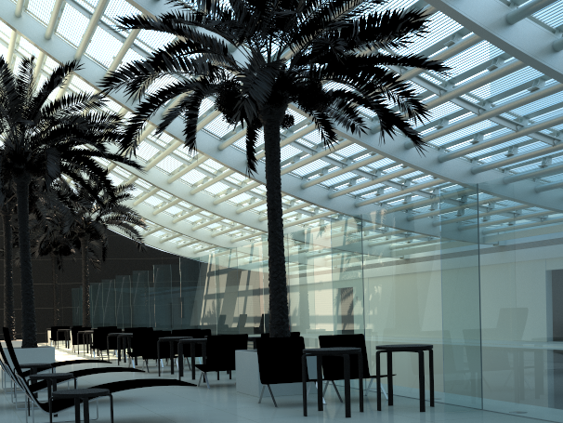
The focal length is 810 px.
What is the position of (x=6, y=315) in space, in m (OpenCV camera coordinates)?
(-7.55, 2.81, 21.58)

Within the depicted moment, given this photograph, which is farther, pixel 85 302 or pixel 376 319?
pixel 85 302

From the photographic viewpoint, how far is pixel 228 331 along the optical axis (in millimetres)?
17288

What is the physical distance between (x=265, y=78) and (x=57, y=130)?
22.1 ft

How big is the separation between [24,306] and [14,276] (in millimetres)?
24801

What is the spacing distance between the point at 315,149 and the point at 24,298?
9.77 metres

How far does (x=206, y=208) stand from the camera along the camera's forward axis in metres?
30.7

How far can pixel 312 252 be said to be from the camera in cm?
1398

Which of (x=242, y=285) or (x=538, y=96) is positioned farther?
(x=242, y=285)

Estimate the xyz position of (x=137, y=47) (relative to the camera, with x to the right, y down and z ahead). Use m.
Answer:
(-3.64, -4.06, 21.04)

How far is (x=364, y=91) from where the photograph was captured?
11856 mm

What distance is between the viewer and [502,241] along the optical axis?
367 inches

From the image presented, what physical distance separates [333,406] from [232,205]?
2126 cm

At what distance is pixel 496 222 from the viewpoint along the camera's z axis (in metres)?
9.43

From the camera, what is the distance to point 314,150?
22.5m

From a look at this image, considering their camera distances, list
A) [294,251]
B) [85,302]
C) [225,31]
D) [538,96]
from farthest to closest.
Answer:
[85,302] > [538,96] > [294,251] > [225,31]

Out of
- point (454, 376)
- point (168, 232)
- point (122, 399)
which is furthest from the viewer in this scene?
point (168, 232)

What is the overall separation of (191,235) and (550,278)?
2888 centimetres

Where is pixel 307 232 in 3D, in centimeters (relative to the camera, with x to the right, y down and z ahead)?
(45, 38, 1418)

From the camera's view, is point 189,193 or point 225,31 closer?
point 225,31

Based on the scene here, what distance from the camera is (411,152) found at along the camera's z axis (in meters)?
20.0

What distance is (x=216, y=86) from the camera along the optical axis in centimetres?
1206

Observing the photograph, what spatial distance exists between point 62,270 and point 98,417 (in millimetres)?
31099
